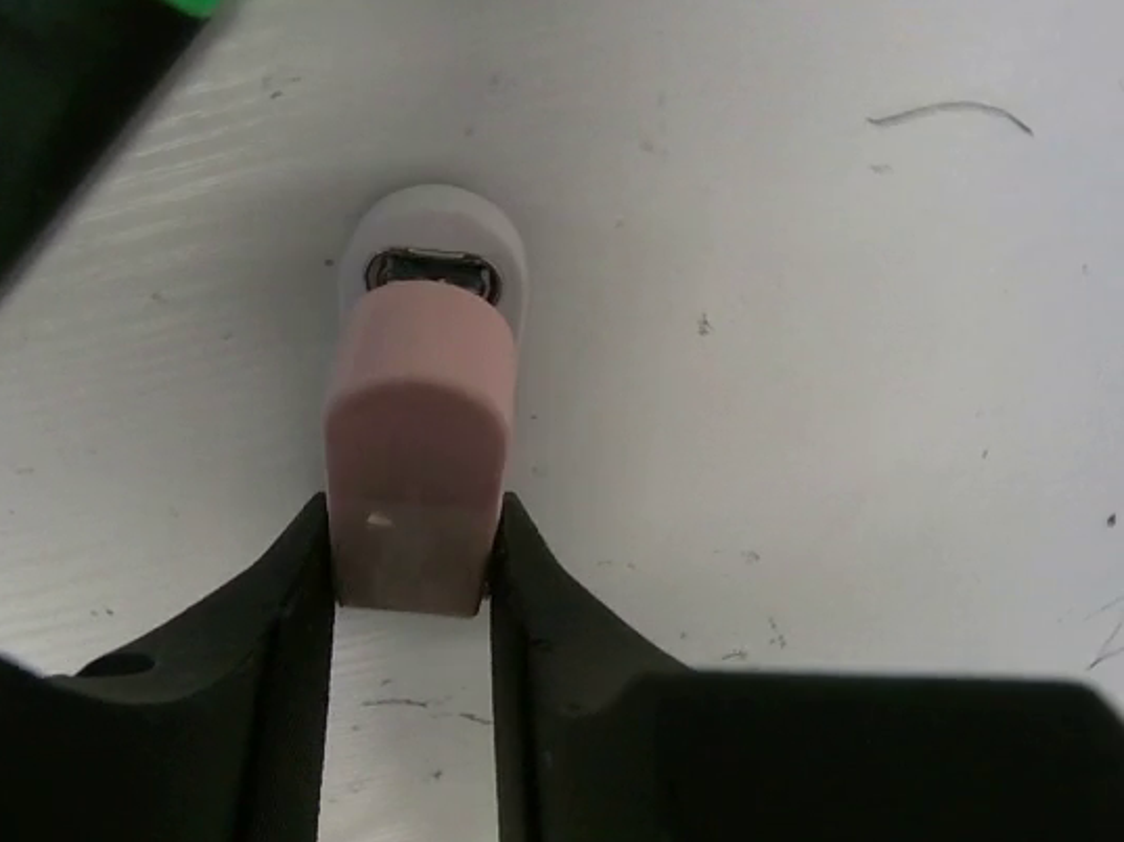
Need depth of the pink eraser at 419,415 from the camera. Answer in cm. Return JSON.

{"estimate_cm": 10.6}

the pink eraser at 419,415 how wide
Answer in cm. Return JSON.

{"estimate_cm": 2.5}

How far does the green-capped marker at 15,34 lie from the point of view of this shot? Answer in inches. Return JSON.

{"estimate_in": 3.3}

